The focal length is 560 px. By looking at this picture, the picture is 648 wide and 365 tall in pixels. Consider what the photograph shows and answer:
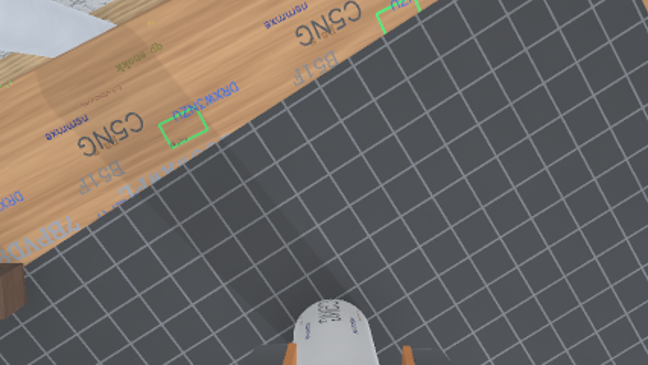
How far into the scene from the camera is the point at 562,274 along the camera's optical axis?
386mm

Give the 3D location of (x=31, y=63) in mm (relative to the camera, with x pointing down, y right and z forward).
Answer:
(-252, -619, 1230)

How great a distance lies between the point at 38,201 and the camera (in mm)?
370

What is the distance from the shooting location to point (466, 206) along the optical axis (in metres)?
0.377

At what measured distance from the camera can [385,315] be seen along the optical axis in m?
0.387

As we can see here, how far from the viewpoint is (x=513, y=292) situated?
0.388 meters

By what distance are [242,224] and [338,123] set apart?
3.63 inches

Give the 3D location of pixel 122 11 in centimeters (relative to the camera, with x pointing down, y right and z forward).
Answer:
(-36.0, -42.3, 121.9)

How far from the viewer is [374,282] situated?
0.384 meters

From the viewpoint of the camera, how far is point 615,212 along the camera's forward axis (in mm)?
381

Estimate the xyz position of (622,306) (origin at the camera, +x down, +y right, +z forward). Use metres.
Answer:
(0.090, 0.216, 0.391)

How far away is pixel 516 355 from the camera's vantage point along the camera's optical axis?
39.5 cm

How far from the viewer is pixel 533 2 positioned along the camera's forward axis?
0.358 m
